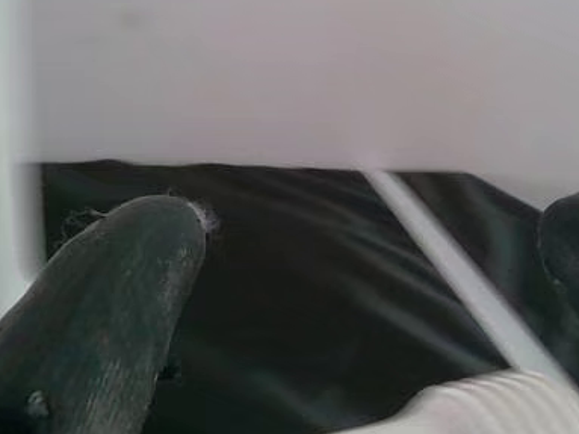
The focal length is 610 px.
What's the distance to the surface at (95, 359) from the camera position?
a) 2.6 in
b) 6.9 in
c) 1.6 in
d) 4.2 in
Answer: a
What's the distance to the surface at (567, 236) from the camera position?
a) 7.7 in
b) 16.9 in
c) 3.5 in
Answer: c
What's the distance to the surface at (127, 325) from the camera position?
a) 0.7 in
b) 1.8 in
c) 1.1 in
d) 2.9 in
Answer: d
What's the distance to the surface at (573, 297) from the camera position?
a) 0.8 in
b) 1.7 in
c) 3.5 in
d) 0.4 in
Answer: c
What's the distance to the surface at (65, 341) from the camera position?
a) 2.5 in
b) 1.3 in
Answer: a
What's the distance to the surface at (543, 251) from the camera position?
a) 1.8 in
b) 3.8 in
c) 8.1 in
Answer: b
